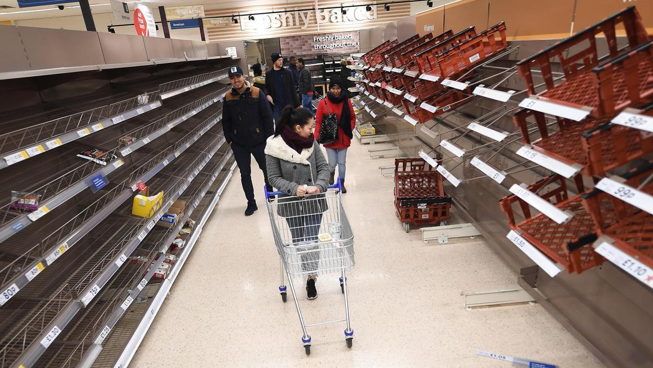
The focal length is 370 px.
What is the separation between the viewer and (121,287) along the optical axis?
3106 millimetres

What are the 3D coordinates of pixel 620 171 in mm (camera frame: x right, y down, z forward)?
(1720, -73, 2108)

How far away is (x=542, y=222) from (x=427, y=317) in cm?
115

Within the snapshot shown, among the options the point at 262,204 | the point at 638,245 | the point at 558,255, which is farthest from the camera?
the point at 262,204

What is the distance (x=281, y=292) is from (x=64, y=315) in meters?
1.51

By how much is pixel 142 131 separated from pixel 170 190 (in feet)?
2.31

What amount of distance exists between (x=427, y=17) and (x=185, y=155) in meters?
4.18

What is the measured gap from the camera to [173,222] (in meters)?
4.00

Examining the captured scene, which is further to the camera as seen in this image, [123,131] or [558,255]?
[123,131]

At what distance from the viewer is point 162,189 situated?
426cm

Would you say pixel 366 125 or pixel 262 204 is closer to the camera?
pixel 262 204

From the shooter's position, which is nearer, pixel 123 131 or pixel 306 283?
pixel 306 283

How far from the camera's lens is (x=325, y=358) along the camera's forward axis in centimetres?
258

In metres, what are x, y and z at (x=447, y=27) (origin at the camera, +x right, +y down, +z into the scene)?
(1.54, -1.97, 4.60)

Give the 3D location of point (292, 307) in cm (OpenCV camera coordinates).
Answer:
(-29, 105, 313)

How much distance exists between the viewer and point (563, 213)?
6.02 ft

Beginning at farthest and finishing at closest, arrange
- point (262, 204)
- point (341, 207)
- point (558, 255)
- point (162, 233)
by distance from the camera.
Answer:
point (262, 204) → point (162, 233) → point (341, 207) → point (558, 255)

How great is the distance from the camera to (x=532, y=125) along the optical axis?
2805mm

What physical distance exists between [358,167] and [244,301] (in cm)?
390

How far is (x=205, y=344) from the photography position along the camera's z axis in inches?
111

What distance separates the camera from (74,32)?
276cm

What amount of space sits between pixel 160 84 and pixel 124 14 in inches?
81.0

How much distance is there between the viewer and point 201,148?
6086mm
